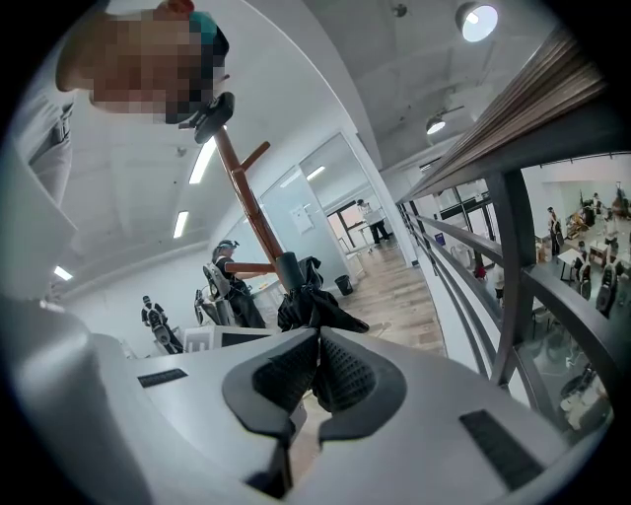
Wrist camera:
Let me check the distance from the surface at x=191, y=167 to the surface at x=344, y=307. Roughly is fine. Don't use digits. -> three hundred eighty-nine centimetres
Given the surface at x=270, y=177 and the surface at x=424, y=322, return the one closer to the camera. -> the surface at x=424, y=322
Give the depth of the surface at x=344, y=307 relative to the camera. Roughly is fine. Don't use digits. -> two hundred centimetres
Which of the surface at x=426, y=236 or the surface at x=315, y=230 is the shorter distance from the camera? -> the surface at x=426, y=236
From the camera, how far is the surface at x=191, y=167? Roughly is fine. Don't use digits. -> two hundred twenty-two centimetres
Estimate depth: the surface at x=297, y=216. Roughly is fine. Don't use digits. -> two hundred seventy-six centimetres
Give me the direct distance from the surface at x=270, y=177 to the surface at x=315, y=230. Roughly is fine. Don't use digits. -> one hundred forty-eight centimetres
